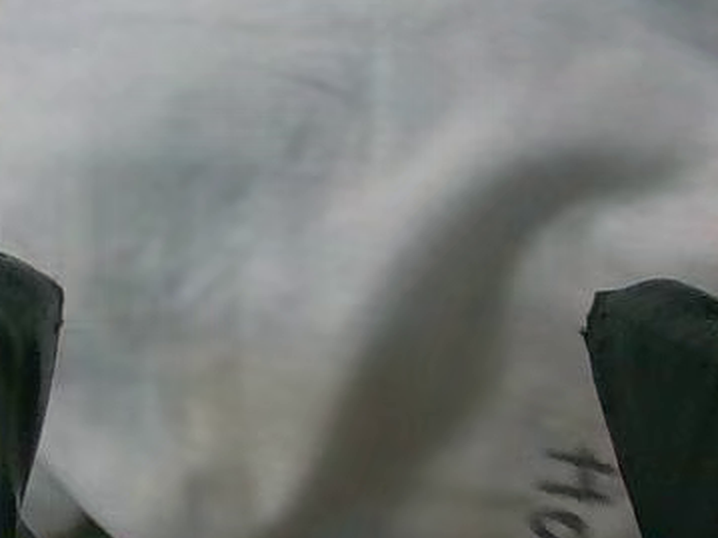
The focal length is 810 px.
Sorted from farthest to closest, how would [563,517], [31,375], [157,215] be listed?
[563,517], [157,215], [31,375]

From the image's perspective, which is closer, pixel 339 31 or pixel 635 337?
pixel 635 337

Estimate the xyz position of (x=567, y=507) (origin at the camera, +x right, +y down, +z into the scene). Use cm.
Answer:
(5.3, 6.2, 22.0)

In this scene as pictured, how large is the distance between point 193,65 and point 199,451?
0.09 metres

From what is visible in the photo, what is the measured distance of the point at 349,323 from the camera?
18.1 cm

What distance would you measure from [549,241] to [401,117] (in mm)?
43

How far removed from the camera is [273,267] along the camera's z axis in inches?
7.13

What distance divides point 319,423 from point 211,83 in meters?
0.08

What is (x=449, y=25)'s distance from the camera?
18.8 cm

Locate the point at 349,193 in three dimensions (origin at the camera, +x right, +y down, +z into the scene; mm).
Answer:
(-3, -17, 181)

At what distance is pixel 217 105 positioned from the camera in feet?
0.60

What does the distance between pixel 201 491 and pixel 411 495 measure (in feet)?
0.17

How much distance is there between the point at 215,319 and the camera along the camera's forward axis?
18.1cm

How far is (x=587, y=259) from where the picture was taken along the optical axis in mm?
189

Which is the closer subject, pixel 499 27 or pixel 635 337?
pixel 635 337

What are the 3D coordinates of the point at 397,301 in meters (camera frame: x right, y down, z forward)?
(0.008, 0.007, 0.181)

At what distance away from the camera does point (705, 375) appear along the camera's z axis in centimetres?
8.2

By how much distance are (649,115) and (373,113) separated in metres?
0.06

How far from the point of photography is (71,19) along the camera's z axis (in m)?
0.19

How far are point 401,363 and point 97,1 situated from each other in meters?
0.11

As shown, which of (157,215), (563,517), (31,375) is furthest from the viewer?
(563,517)

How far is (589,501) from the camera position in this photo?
220 mm
